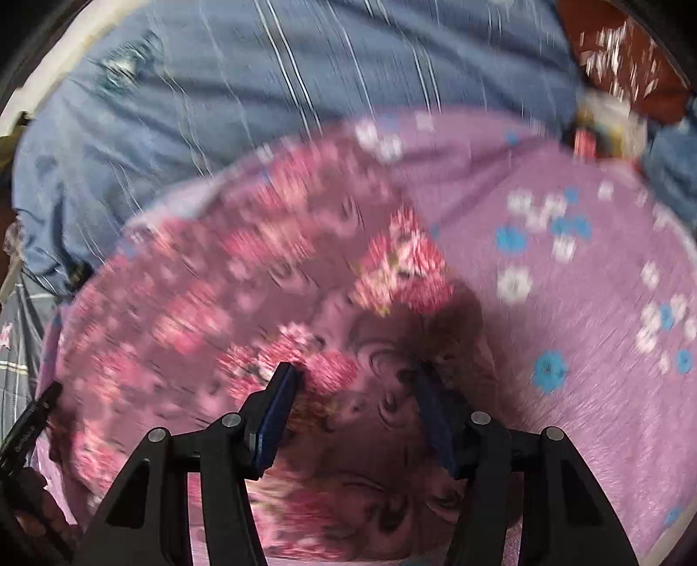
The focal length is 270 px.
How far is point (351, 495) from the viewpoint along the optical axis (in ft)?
0.289

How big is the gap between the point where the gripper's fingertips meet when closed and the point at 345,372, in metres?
0.013

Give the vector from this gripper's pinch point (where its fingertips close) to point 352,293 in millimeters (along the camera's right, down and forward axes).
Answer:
(-2, -39, 4)

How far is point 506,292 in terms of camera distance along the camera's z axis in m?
0.143

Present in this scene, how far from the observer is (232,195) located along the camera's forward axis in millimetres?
266

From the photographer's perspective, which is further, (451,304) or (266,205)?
(266,205)

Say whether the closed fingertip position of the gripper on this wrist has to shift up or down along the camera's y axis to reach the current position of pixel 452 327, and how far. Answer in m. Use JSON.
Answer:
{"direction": "up", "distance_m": 0.024}

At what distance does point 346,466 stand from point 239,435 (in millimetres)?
51

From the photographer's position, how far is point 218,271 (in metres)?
0.178

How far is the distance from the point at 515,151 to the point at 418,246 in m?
0.224

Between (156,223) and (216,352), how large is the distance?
256mm

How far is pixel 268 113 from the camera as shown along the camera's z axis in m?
0.251

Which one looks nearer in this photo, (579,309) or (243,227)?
(579,309)

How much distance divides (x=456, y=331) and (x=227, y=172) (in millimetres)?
291

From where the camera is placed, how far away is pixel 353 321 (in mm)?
126

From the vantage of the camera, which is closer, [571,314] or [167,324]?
[571,314]

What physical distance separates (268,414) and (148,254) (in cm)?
27.3

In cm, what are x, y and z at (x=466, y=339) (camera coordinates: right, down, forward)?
(4.9, 1.8, 10.9)

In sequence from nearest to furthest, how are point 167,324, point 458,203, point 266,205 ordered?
point 167,324
point 458,203
point 266,205

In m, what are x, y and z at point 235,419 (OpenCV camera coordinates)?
(-0.038, 0.039, 0.075)

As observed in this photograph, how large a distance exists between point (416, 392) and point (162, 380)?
0.501ft

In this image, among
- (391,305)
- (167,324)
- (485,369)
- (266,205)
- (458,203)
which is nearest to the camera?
(485,369)

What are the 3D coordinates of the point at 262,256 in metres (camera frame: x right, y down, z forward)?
(-0.062, -0.028, 0.173)

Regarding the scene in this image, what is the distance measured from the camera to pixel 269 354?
13.1 centimetres

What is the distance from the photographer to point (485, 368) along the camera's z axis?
100 millimetres

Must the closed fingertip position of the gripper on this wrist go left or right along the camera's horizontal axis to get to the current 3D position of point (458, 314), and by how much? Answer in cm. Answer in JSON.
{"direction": "right", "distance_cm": 4.6}

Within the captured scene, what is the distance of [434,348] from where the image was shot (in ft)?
0.369
